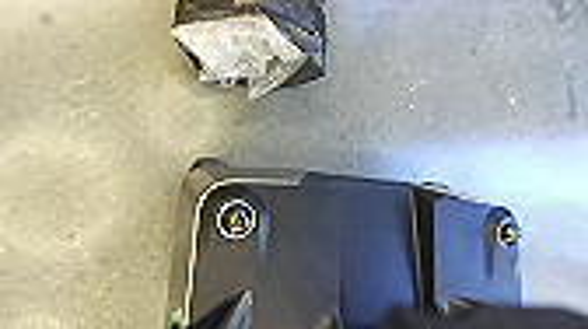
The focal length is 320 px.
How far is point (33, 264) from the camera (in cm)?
63.8
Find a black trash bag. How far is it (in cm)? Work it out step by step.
Position in the image: (253, 40)
Edges: (187, 49), (323, 49)
Apparent size = 323 - 187 = 136 px
Actual size ≈ 24.4 cm
Distance = focal length × actual size / apparent size = 320 × 24.4 / 136 = 57.4 cm
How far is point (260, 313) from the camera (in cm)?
45.9
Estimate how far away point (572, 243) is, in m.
1.23
